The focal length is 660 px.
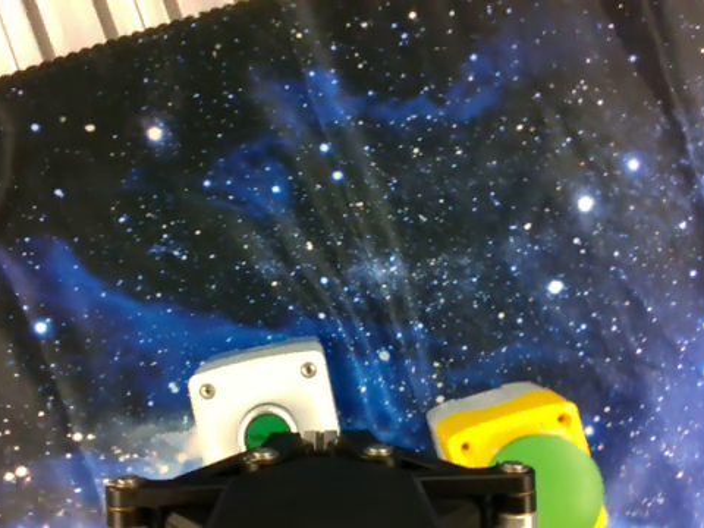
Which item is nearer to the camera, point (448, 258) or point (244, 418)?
point (244, 418)

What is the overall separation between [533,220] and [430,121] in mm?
87

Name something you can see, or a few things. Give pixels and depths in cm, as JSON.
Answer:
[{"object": "grey box", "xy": [258, 395], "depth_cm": 33.9}, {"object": "yellow box", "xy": [506, 418], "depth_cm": 33.6}]

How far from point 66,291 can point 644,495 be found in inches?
15.01

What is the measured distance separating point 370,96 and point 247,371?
0.592 feet

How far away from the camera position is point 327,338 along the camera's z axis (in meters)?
0.408

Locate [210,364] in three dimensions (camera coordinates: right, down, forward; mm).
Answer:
(-78, 56, 363)

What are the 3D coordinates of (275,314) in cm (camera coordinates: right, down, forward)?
(-4.7, 3.1, 40.6)

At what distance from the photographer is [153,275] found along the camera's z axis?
0.400 meters

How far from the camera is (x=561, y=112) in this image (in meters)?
0.408

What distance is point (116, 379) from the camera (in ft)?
1.321

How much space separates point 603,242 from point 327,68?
0.199 m

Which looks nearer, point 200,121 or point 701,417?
point 200,121

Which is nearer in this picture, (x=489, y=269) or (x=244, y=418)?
(x=244, y=418)

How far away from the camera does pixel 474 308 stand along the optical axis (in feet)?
1.352

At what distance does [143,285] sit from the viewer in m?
0.400

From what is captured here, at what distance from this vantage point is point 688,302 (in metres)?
0.419

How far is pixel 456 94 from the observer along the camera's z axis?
40.3 centimetres
